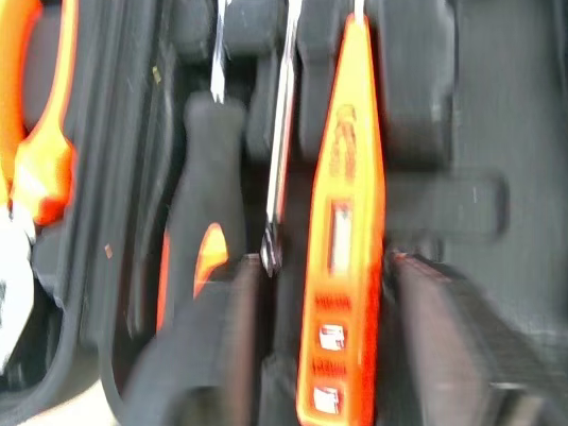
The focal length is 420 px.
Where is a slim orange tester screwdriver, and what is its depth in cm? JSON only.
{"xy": [341, 299], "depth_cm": 9.6}
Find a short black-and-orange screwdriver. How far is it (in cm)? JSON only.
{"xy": [203, 257], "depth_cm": 11.4}
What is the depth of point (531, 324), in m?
0.111
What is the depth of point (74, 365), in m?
0.118
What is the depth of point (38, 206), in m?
0.131
